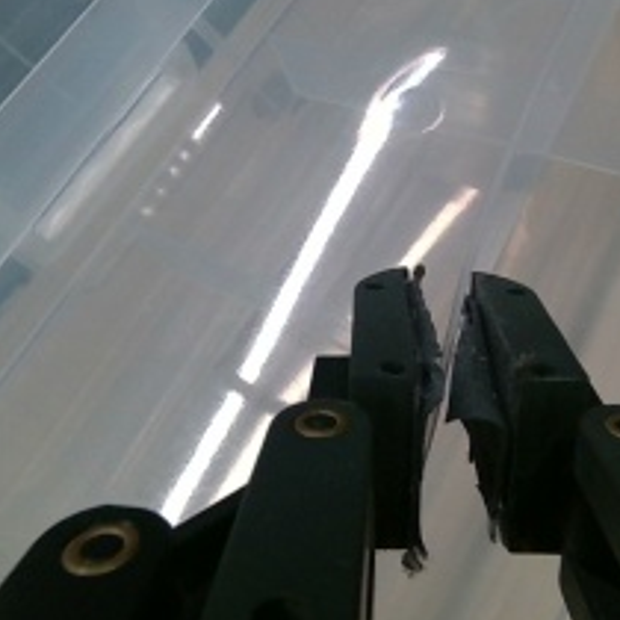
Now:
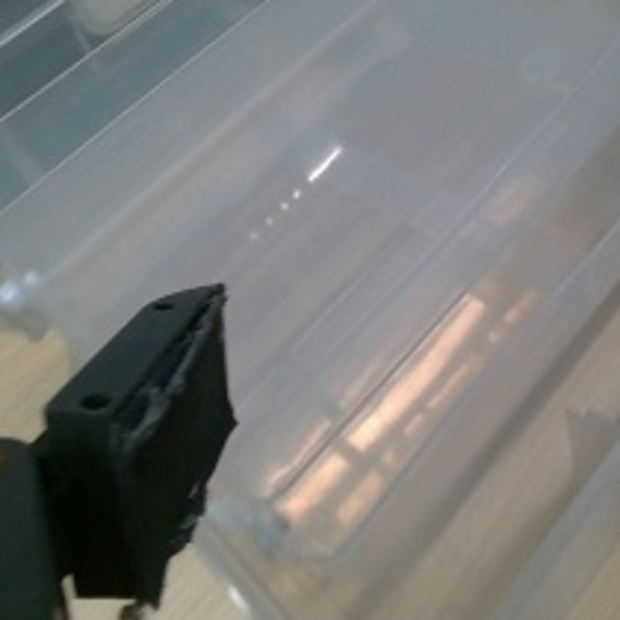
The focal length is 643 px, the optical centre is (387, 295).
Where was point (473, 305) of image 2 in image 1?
hidden
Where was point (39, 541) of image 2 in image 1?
on the gripper
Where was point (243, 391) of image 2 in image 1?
hidden
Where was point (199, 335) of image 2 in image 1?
on the gripper
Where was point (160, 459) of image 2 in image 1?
on the gripper
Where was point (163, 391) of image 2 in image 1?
on the gripper
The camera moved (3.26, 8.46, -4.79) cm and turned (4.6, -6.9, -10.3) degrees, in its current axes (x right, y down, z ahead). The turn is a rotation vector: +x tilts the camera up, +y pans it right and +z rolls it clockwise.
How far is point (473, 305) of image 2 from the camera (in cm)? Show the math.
Match in image 1: hidden, so can't triangulate
Depth ≈ 32.8 cm
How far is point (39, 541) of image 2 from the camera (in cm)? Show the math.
Match in image 1: it moves with the camera, so can't triangulate
Depth ≈ 5.6 cm
